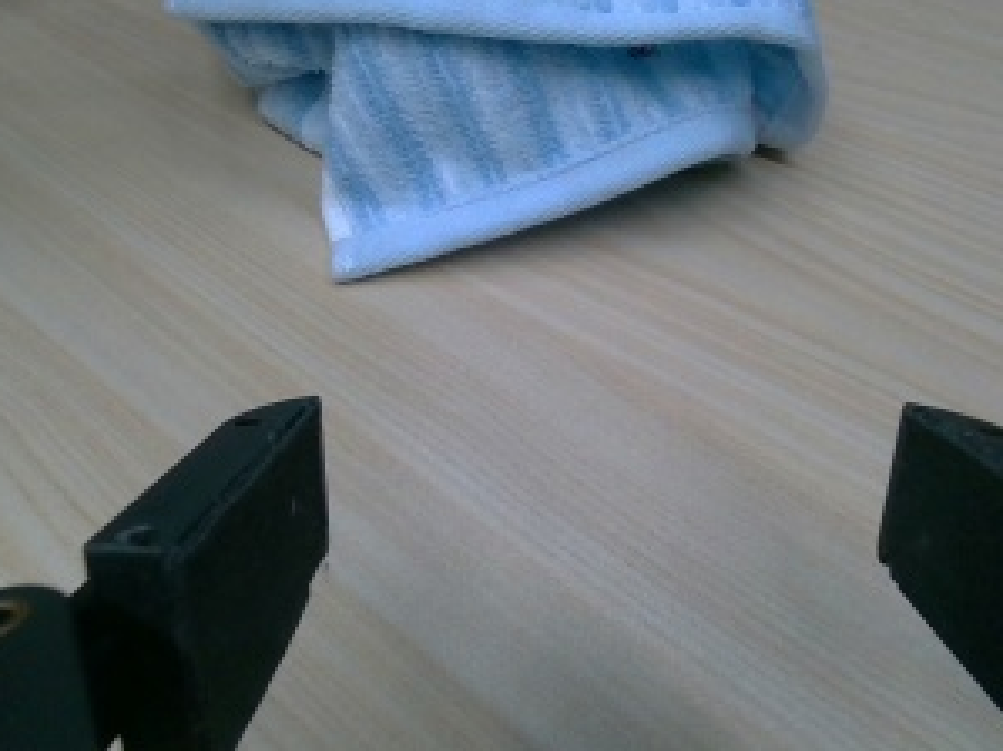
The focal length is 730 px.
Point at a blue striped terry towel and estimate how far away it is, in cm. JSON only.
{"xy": [491, 102], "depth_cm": 19.2}
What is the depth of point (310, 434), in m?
0.09
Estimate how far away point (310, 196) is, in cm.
21.7
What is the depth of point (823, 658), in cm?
13.8
